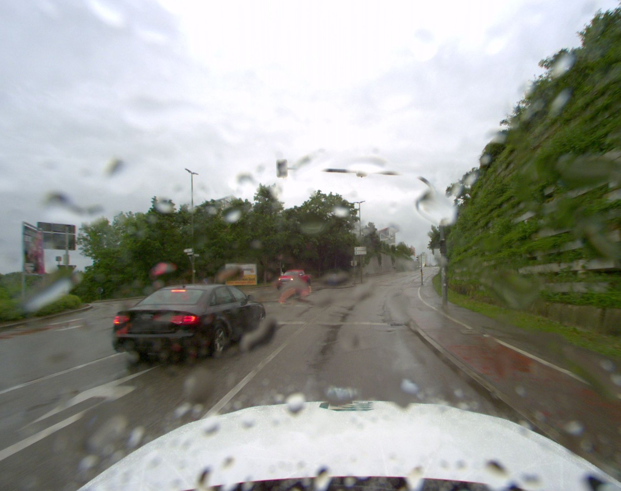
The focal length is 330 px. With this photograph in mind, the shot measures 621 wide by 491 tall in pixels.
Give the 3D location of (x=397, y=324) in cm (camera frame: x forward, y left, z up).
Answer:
(1021, -283, -251)

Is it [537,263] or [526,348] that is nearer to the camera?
[526,348]

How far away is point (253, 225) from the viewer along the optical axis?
41532mm

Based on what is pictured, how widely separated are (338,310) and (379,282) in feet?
86.8

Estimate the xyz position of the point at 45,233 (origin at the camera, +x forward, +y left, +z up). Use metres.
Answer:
(19.50, 14.22, 0.53)

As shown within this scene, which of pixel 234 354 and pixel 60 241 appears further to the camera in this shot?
pixel 60 241

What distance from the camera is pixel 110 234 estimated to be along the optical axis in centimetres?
5763

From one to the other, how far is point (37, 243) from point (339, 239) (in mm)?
37829

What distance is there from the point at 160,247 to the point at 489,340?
40.8 m

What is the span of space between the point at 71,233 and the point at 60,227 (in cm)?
56

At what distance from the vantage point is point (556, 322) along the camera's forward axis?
8.01m

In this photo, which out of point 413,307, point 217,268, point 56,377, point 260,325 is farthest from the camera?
point 217,268

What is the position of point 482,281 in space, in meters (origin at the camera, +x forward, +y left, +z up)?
(15.15, -8.38, -1.69)

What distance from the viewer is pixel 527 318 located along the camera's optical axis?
360 inches

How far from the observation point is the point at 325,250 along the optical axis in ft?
181

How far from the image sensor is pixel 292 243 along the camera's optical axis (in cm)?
4809

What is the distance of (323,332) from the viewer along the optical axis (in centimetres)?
908

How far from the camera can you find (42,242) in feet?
58.3

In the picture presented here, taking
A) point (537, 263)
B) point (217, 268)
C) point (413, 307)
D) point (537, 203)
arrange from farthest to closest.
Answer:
1. point (217, 268)
2. point (413, 307)
3. point (537, 203)
4. point (537, 263)

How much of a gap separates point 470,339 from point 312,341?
3.57 metres

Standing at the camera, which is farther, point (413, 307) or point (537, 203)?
point (413, 307)

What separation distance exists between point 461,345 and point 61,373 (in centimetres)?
695

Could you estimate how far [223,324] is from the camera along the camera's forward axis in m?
5.72
